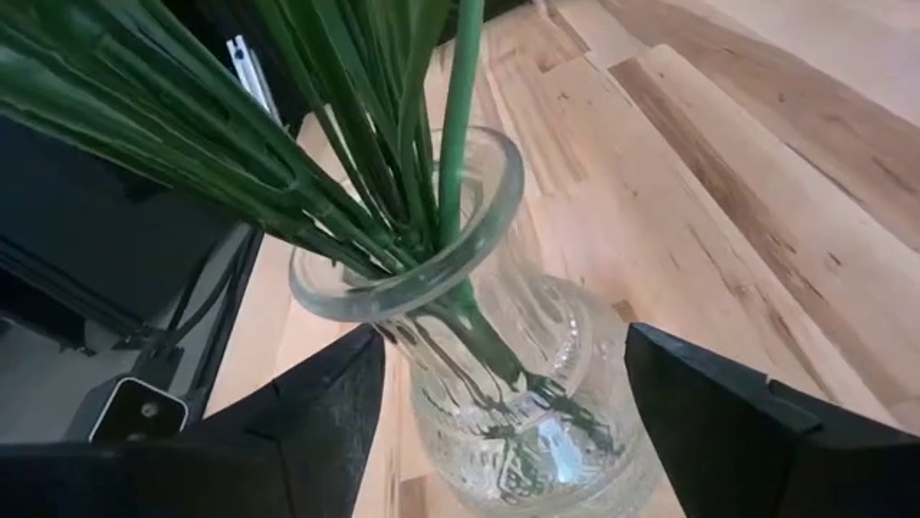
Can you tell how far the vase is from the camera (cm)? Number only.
15.4
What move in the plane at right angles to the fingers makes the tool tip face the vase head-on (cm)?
right 1.4, then down 5.6
